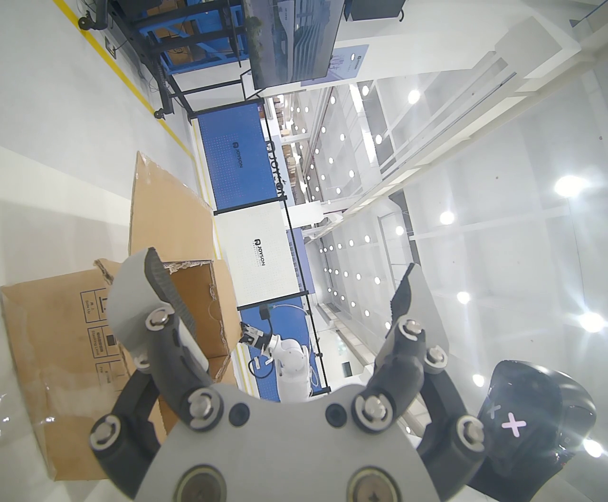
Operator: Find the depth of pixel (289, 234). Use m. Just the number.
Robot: 3.39
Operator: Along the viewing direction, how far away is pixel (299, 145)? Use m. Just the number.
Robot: 6.62
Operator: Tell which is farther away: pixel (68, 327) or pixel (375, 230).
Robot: pixel (375, 230)
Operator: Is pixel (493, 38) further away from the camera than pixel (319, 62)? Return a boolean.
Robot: true
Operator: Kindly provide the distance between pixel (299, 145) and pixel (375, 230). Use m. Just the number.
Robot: 3.32
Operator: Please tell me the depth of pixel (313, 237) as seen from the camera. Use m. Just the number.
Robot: 7.04
